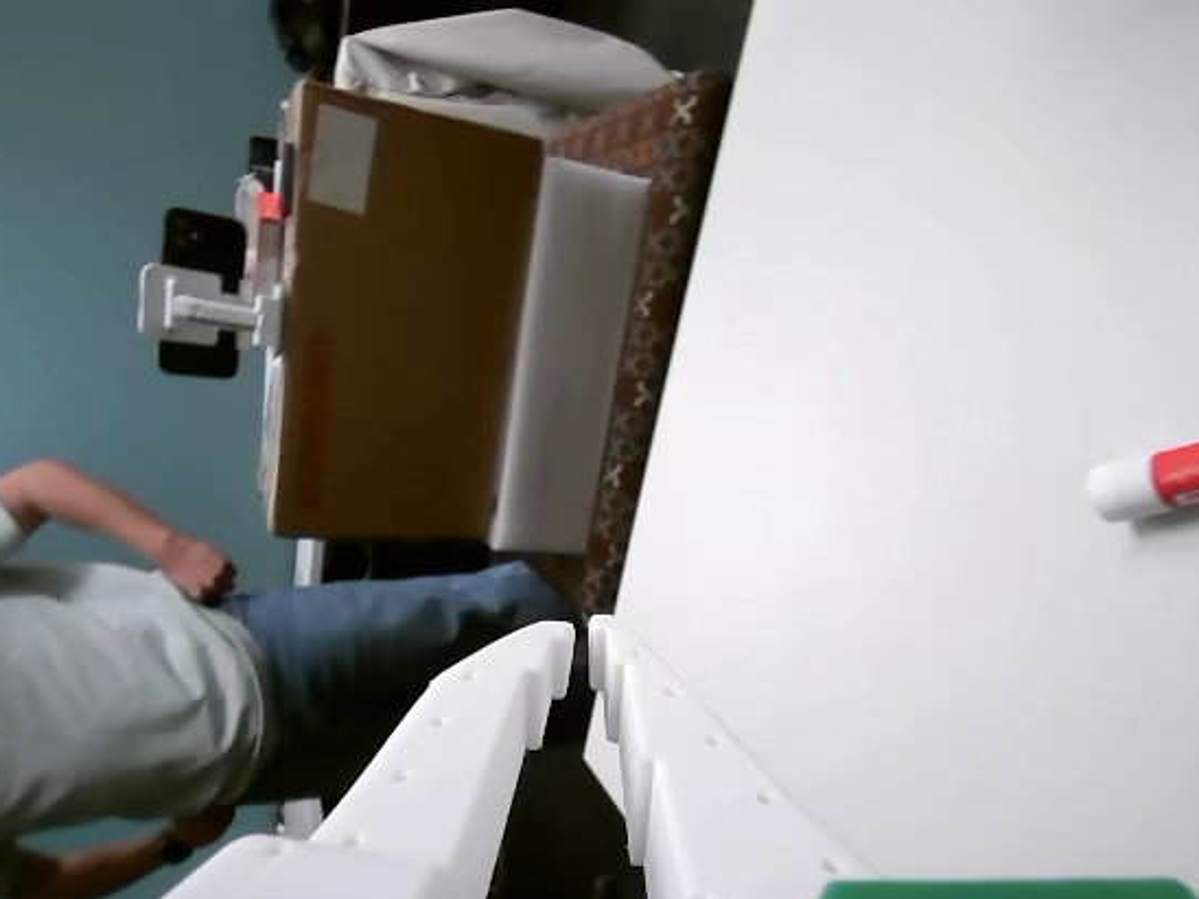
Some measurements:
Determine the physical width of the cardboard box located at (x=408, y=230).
25.5cm
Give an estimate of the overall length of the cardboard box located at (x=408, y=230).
46.2cm
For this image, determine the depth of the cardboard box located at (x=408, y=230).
81.8cm
